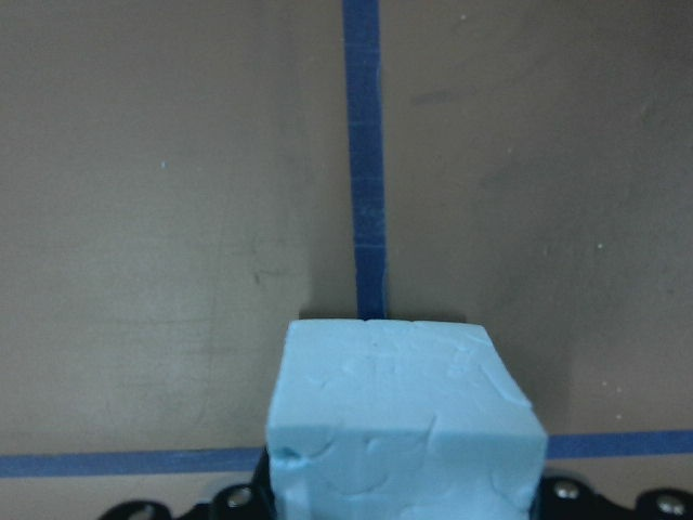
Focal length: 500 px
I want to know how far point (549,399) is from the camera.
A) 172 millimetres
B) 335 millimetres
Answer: A)
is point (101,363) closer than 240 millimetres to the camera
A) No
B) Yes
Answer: B)
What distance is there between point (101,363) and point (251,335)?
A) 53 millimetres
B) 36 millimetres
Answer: A)
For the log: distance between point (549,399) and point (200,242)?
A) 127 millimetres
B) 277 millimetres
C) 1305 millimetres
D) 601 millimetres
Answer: A)
